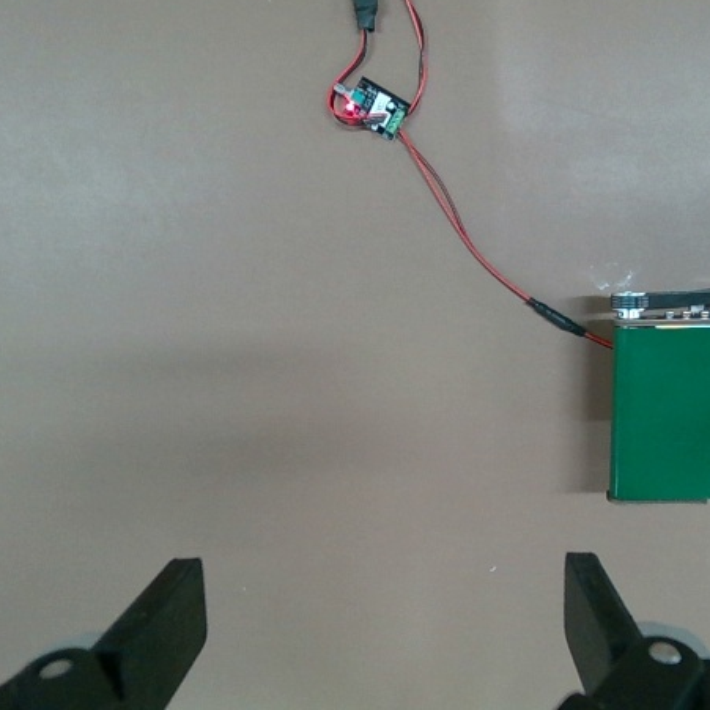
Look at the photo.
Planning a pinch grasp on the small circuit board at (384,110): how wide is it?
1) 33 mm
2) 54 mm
1
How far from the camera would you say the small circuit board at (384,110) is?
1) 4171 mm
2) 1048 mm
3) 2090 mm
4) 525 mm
4
